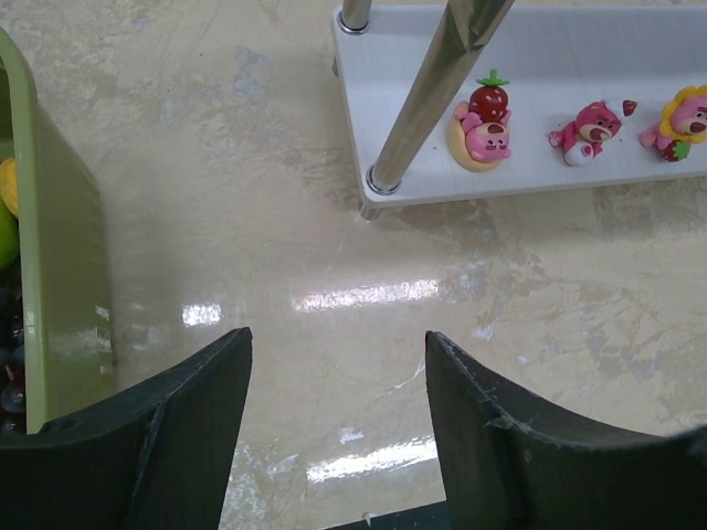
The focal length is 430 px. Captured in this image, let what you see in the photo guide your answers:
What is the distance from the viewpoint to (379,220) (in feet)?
1.405

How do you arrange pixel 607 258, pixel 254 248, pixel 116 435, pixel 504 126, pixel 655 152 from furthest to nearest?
pixel 607 258 → pixel 655 152 → pixel 254 248 → pixel 504 126 → pixel 116 435

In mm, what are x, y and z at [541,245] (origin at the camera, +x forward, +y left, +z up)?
(453, -192, 24)

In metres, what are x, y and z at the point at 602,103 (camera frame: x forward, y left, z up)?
(0.359, -0.204, 0.139)

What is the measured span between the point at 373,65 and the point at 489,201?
0.181 m

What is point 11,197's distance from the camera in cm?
30.2

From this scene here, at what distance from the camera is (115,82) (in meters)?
0.412

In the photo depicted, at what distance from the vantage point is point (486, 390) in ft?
0.297

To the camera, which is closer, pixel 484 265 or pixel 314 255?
pixel 314 255

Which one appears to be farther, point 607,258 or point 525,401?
point 607,258

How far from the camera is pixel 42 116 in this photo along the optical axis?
250mm

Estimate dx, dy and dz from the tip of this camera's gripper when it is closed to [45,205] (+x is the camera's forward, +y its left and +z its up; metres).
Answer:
(0.080, 0.161, 0.058)

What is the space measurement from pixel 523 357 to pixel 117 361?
0.369 m

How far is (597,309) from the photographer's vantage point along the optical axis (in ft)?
1.471

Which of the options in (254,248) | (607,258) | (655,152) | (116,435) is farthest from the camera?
(607,258)

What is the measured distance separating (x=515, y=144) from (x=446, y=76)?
0.657ft

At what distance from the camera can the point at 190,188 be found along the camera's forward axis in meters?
0.401

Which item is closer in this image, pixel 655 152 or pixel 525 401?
pixel 525 401

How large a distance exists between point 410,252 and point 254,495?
25.6 cm

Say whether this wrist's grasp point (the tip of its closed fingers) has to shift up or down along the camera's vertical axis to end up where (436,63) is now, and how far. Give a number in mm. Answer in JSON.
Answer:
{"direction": "up", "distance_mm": 131}

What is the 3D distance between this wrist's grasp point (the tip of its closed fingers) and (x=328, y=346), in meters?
0.248

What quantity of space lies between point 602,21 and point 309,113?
32.7 centimetres

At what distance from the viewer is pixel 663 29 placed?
0.466 m

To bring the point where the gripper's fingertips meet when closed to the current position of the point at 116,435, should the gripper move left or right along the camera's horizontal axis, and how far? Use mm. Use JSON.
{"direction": "left", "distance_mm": 29}

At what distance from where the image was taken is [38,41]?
0.408 meters

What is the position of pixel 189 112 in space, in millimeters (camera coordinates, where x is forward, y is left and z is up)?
(419, 167, 153)

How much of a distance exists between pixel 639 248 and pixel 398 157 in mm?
332
